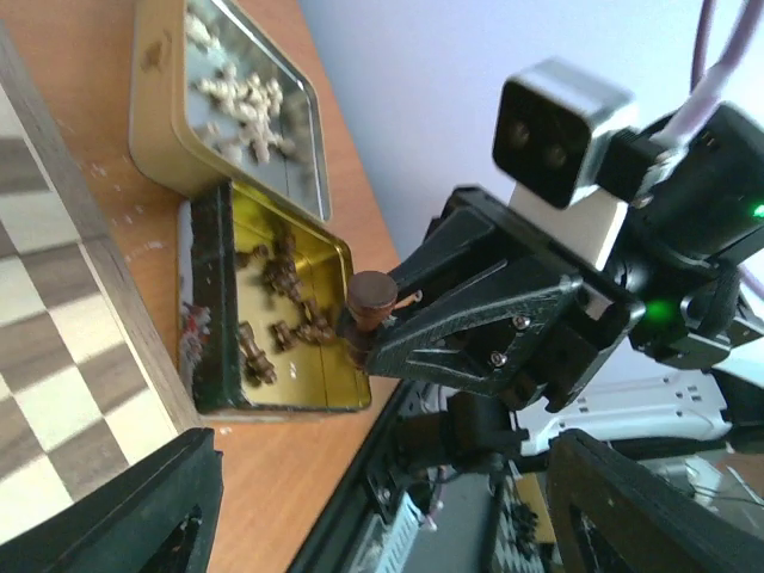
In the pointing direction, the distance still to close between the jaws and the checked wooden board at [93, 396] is 11.6 cm.
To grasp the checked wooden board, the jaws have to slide left.
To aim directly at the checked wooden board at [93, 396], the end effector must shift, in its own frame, down.
